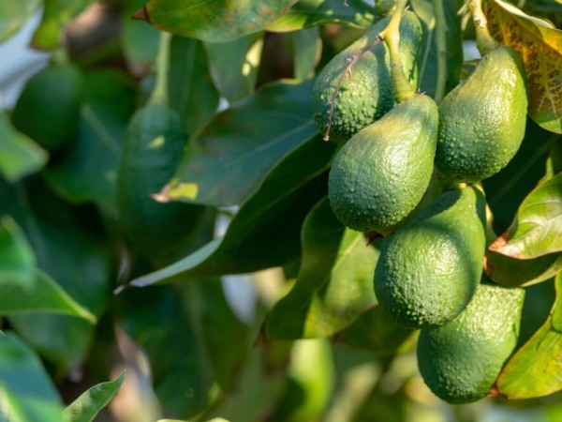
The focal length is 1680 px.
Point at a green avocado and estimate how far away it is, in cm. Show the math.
Pixel: (433, 262)
Endpoints: (397, 322), (476, 188)
Apparent size = sqrt((476 - 397)**2 + (322 - 188)**2) = 156 px
Actual size ~ 9.6 cm
Depth = focal length * actual size / apparent size = 1680 * 9.6 / 156 = 103.4 cm
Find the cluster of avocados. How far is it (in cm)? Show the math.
Pixel: (442, 225)
Endpoints: (386, 22), (470, 399)
Apparent size = sqrt((470 - 386)**2 + (399 - 22)**2) = 386 px
Actual size ~ 24.0 cm
Depth = focal length * actual size / apparent size = 1680 * 24.0 / 386 = 104.5 cm
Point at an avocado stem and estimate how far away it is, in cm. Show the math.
Pixel: (161, 71)
Endpoints: (158, 103), (166, 32)
Apparent size = sqrt((166 - 158)**2 + (103 - 32)**2) = 71 px
Actual size ~ 6.0 cm
Depth = focal length * actual size / apparent size = 1680 * 6.0 / 71 = 142.0 cm
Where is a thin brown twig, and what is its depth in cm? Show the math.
Pixel: (341, 82)
Endpoints: (323, 138), (377, 35)
Apparent size = sqrt((377 - 323)**2 + (138 - 35)**2) = 116 px
Actual size ~ 7.4 cm
Depth = focal length * actual size / apparent size = 1680 * 7.4 / 116 = 107.2 cm
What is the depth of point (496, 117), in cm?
102.9
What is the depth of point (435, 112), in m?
1.033
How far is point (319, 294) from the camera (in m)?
1.216
